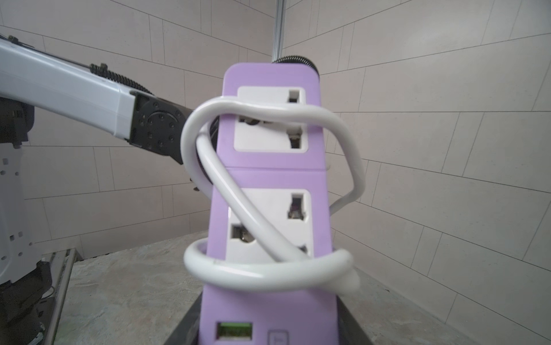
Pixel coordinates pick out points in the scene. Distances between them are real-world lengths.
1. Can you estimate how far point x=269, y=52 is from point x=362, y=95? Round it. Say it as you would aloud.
Fifty centimetres.
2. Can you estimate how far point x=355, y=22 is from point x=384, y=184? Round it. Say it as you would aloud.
Forty-seven centimetres.
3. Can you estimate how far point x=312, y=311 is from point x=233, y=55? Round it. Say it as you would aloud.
Ninety centimetres.
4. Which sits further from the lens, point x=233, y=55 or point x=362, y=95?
Point x=233, y=55.
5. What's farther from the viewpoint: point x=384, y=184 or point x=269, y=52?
Point x=269, y=52.
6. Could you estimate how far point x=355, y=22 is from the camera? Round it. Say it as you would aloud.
Fifty-nine centimetres.
